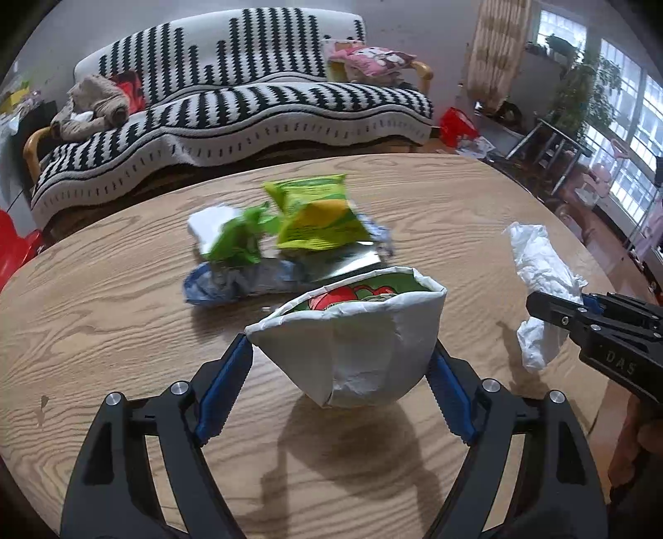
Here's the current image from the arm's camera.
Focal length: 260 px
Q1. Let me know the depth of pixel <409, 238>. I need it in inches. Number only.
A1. 11.0

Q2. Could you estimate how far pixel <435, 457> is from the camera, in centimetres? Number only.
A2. 13.2

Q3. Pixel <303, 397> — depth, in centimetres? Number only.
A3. 16.0

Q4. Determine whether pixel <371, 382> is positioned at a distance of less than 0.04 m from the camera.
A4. no

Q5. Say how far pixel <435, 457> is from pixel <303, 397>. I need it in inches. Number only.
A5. 4.1

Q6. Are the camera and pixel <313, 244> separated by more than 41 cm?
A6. no

